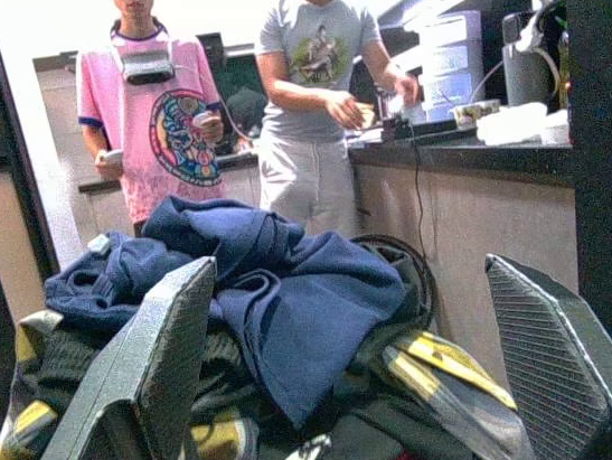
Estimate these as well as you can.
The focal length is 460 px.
> What depth does the camera see point <132, 156> at, in cm?
136.6
> What depth does the camera see point <255, 315> at, in cm?
27.7
> What depth does the camera see point <445, 451> at, in cm?
29.5
